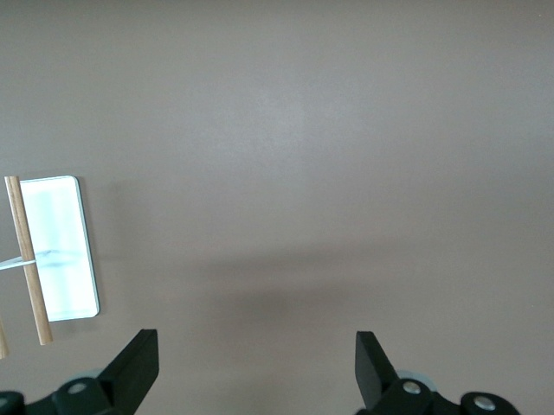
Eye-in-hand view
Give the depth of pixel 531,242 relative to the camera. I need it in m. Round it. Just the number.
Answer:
0.55
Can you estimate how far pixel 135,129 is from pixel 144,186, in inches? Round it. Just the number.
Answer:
4
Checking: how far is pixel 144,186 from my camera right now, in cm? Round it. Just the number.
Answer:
55
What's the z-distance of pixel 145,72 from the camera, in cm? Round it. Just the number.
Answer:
53
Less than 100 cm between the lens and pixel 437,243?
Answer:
Yes
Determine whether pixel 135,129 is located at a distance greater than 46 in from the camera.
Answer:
No
